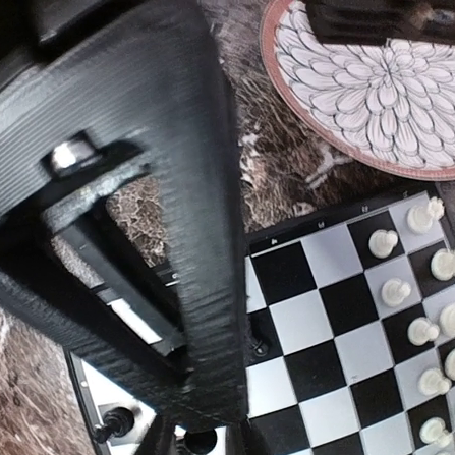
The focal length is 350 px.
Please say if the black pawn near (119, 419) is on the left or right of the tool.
left

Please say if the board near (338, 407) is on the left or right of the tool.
right

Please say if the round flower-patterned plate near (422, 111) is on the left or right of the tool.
right

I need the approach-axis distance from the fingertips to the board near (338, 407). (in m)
~0.063 m

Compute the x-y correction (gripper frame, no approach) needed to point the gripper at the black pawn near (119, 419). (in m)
left by 0.051 m, down by 0.098 m

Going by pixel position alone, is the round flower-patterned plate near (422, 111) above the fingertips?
yes

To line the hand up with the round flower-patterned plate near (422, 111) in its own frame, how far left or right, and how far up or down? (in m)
right by 0.169 m, up by 0.086 m

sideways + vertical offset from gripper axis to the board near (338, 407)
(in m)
right by 0.084 m, down by 0.081 m

